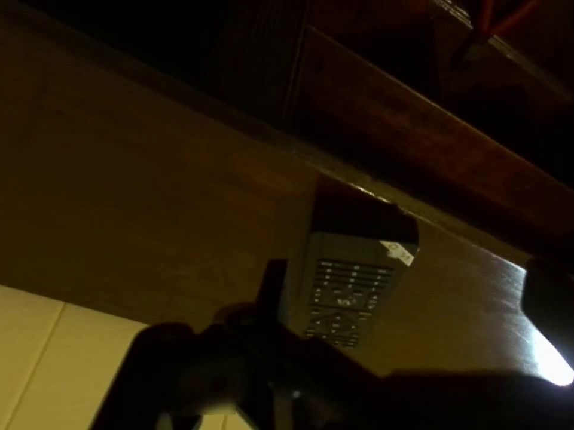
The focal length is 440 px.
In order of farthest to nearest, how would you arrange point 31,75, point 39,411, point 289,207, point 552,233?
1. point 552,233
2. point 39,411
3. point 289,207
4. point 31,75

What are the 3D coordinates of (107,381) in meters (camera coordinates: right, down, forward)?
(-0.150, 0.141, 0.385)

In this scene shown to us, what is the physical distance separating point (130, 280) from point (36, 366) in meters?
0.117

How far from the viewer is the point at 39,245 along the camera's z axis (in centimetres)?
31.0

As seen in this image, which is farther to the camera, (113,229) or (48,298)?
(48,298)

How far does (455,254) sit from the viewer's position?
25.5 centimetres

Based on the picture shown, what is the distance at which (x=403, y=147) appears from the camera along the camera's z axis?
34.9 centimetres

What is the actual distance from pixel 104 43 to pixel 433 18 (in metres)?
0.318

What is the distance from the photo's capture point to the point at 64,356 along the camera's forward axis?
379mm

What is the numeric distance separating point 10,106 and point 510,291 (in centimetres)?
30.0

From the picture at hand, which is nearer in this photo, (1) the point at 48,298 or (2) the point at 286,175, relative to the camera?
(2) the point at 286,175

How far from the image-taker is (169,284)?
333 millimetres

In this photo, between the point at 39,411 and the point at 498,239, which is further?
the point at 39,411

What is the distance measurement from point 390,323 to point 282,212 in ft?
0.527

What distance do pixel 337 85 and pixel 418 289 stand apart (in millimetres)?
155

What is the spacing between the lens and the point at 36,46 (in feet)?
0.586

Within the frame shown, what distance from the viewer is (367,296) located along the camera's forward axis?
25.5cm

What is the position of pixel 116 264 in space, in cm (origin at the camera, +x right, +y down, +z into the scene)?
(-11.8, 3.5, 31.9)

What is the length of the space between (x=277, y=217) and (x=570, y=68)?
1.185 ft

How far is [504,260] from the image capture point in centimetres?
25.5

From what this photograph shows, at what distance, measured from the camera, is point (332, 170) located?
8.38 inches

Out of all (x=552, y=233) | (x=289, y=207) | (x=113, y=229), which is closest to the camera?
(x=289, y=207)

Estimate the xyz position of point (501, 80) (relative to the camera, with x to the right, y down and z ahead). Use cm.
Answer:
(21.7, -13.7, 42.8)
